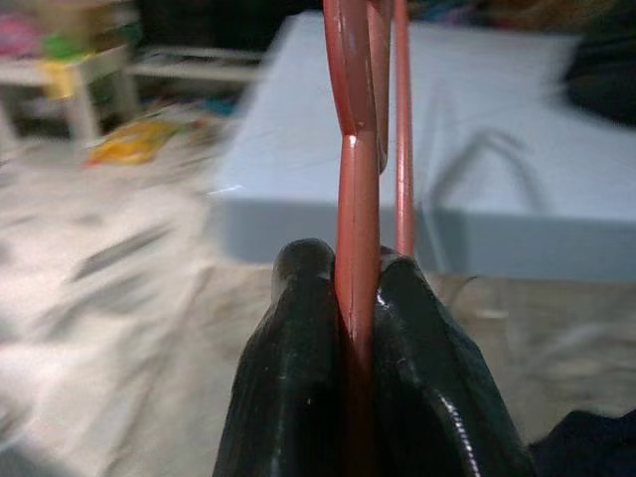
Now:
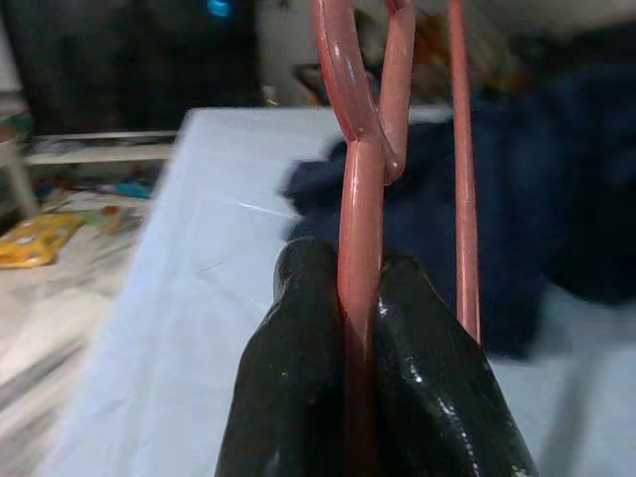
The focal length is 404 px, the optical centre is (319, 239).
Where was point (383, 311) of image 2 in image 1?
on the gripper
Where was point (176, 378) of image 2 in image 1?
[289, 119]
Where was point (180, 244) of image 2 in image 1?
[287, 71]
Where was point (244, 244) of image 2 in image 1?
hidden
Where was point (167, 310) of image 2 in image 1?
[280, 95]
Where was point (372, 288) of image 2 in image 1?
on the gripper
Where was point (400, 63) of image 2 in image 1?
moved
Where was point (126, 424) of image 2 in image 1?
[258, 129]
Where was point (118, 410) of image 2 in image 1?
[252, 124]
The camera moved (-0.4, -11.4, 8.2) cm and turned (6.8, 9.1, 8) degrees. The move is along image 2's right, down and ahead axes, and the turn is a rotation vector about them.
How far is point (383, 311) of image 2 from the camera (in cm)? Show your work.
Same point in image 1: it moves with the camera, so can't triangulate
Depth by eye ≈ 6.7 cm
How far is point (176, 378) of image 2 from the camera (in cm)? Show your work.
Same point in image 1: (289, 119)
Lens distortion: small
With the camera's turn undone = (289, 119) rotated by (-6.8, -9.1, -8) degrees = (212, 177)
Shift in y = 177 - 378 = -201 px
Pixels from centre = 177 - 239 = -62 px
Depth = (focal length × move down - pixels from centre × move ahead) / shift = (404 × (-11.4) - (-62) × 8.2) / (-201) = (-4605.6 - (-508.4)) / (-201) = -4097.2 / (-201) = 20.4 cm
